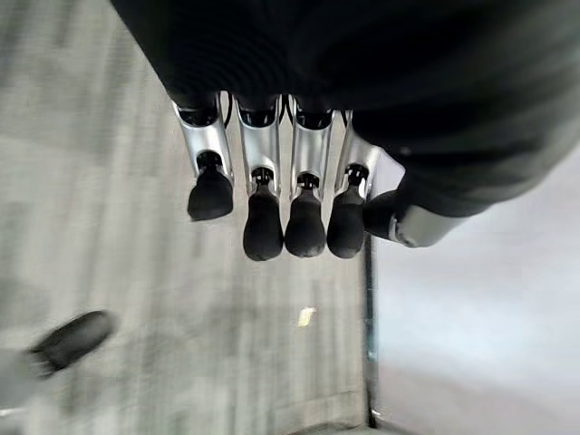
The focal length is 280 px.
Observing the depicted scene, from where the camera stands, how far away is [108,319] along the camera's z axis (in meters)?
0.56

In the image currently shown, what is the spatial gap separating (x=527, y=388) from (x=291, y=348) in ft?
1.78

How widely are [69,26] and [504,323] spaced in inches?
45.29

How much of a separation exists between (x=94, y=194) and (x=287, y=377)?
2.088 ft

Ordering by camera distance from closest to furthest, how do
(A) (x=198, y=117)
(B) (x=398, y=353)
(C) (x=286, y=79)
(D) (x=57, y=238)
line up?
(C) (x=286, y=79) → (A) (x=198, y=117) → (D) (x=57, y=238) → (B) (x=398, y=353)

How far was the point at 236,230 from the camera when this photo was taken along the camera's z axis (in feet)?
2.45

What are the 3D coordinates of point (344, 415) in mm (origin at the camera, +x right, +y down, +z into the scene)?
(145, 543, 852)

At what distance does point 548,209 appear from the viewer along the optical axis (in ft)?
2.04

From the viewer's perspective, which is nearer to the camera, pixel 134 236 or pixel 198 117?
pixel 198 117

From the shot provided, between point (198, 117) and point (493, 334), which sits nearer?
point (198, 117)

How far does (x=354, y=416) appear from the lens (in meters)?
0.87

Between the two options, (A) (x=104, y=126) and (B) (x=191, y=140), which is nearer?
(B) (x=191, y=140)

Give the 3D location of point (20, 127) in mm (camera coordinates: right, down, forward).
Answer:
(-508, -196, 519)

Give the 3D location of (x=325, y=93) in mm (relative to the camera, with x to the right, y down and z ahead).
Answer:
(7, -32, 65)

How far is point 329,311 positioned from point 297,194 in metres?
0.81

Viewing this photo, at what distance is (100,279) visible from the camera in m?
0.56

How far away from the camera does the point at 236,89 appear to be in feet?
0.26

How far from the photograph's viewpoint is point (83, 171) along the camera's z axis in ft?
1.87

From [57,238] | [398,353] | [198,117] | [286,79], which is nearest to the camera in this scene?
[286,79]

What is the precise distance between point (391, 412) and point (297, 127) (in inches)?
38.78

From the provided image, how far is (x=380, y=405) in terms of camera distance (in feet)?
2.93

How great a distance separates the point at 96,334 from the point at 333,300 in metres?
0.61

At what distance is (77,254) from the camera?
1.793ft
